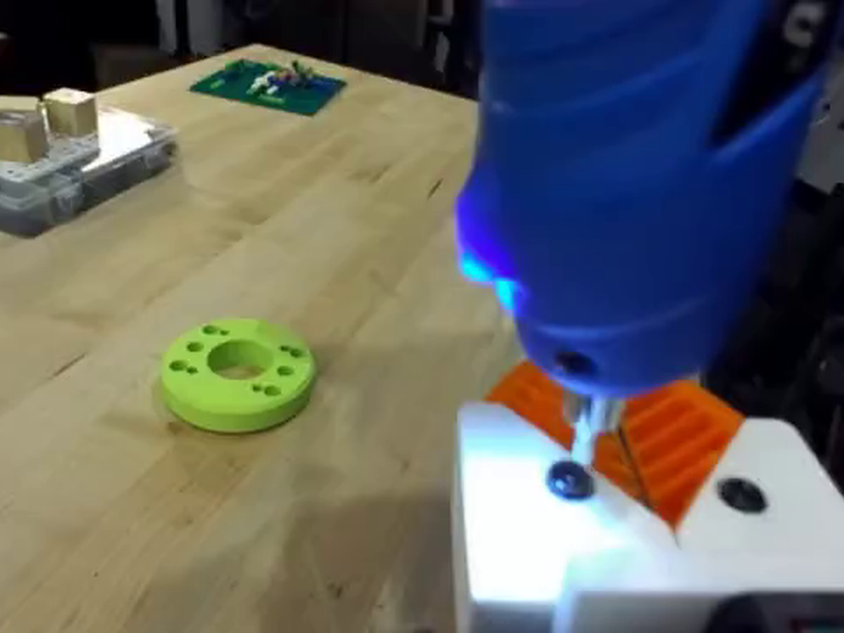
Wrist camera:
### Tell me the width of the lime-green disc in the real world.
The lime-green disc is approximately 86 mm in width.

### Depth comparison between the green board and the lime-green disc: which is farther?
Out of the green board and the lime-green disc, the one further from the camera is the green board.

